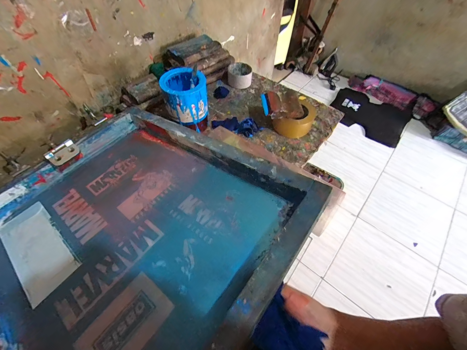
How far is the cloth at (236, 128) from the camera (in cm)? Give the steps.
Opposite edges: (213, 120), (258, 131)
True span ≈ 12.9 cm
Apparent span = √((258 - 213)² + (131 - 120)²) = 46 px
Focal length ≈ 220 px
Distance from the camera = focal length · true span / apparent span = 220 · 12.9 / 46 = 61.7 cm
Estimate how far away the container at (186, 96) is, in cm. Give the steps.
Opposite edges: (186, 67), (186, 127)
True span ≈ 16.0 cm
Apparent span = 127 - 67 = 60 px
Distance from the camera = focal length · true span / apparent span = 220 · 16.0 / 60 = 58.7 cm
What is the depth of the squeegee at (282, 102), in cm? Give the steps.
Opposite edges: (261, 104), (301, 104)
True span ≈ 10.8 cm
Apparent span = 301 - 261 = 40 px
Distance from the camera = focal length · true span / apparent span = 220 · 10.8 / 40 = 59.4 cm
